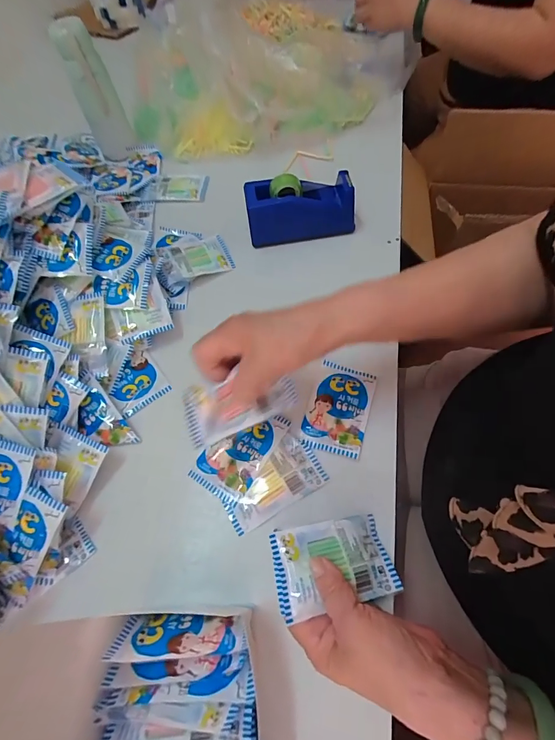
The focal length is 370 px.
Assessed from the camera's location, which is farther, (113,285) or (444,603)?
(113,285)

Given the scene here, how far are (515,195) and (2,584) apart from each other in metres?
0.985

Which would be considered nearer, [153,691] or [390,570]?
[153,691]

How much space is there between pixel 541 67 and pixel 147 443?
843 millimetres

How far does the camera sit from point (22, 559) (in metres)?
0.324

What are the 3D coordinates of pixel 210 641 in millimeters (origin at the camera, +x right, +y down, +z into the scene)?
(-49, 198, 269)

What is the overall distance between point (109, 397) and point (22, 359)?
0.297 ft

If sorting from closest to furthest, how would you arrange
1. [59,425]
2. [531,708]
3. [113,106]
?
[531,708]
[59,425]
[113,106]

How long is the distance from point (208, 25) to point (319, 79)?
0.210 metres

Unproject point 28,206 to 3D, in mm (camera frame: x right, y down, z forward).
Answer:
(-264, -174, 391)

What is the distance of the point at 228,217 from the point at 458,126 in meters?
0.431

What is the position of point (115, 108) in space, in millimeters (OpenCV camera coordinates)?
(-266, -428, 604)

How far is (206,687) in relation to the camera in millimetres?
255

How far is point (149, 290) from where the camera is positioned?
45.2 centimetres

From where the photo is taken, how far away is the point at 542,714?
23.7 cm

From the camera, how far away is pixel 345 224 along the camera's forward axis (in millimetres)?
525

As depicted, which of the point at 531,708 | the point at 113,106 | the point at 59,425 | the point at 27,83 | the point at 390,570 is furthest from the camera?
the point at 27,83

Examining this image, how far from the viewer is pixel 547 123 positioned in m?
0.629

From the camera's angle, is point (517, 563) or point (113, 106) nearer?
point (517, 563)

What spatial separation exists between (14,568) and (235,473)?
20.6 cm

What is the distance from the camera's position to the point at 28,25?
101.5cm

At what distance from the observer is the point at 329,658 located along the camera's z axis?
0.846 feet

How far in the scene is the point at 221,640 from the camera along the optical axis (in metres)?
0.270
